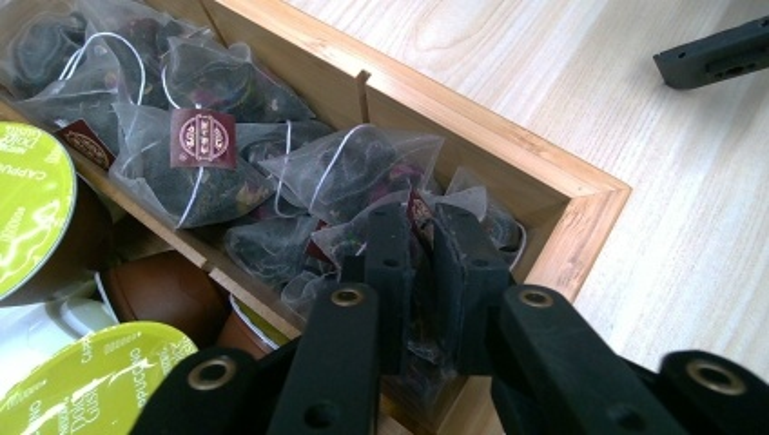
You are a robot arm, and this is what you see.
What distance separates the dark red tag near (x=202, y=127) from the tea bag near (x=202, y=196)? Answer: 2.5 cm or so.
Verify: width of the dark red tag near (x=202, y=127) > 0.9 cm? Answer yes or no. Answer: yes
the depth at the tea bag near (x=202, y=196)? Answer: Somewhere near 12.5 cm.
